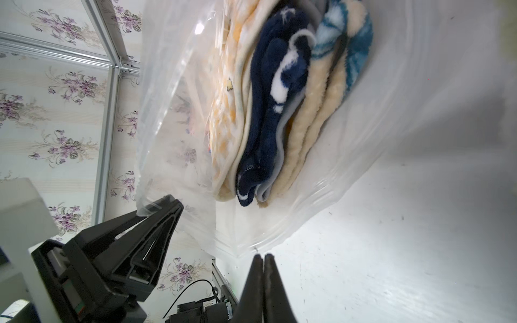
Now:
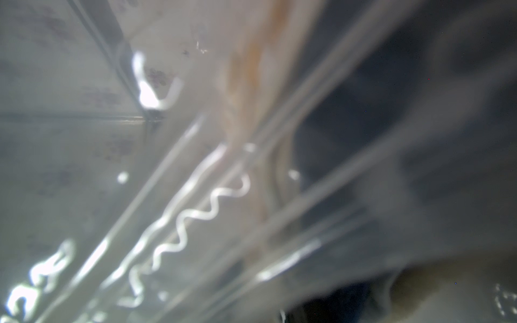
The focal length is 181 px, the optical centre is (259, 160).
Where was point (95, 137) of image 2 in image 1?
[50, 70]
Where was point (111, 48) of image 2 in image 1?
out of view
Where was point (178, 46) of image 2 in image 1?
out of view
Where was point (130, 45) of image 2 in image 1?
out of view
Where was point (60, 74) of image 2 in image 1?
out of view
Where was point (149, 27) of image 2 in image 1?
out of view
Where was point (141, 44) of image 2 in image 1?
out of view
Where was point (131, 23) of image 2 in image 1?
out of view
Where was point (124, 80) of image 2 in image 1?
[95, 15]
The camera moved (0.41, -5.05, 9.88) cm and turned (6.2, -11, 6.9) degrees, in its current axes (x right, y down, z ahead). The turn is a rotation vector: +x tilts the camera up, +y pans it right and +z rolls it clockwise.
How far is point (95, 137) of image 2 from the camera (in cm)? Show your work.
Same point in image 1: (50, 70)
Lens distortion: small, but non-square pixels can throw off triangulation
Depth: about 69.2 cm
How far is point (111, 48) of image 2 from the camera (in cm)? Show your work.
Same point in image 1: out of view, so can't triangulate
Depth: about 45.3 cm
